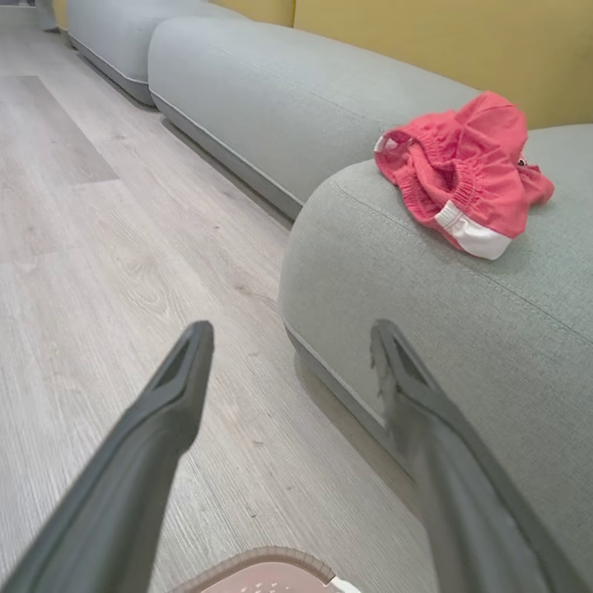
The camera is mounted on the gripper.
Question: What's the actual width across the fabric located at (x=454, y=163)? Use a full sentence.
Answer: For the fabric located at (x=454, y=163), the width is 4.9 inches.

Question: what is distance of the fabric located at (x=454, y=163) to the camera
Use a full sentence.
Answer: The distance from the camera to the fabric located at (x=454, y=163) comes out to 16.2 inches.

